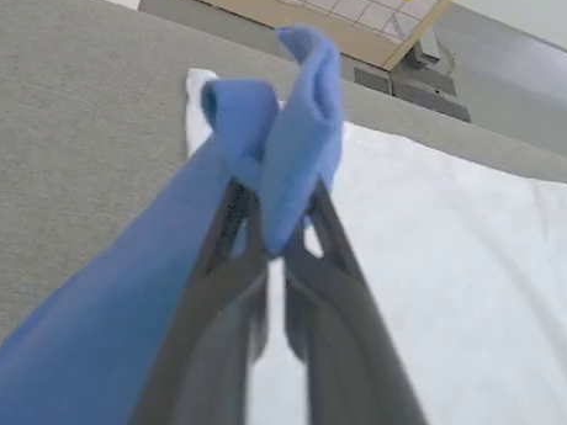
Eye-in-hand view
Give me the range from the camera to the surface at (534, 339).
Approximately 17.0 in.
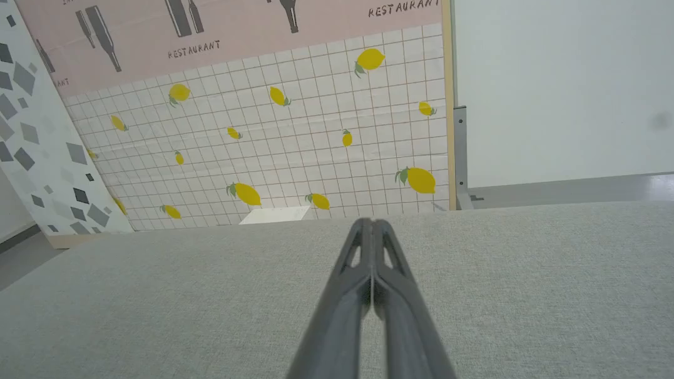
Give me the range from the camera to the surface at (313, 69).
Approximately 34.0 in.
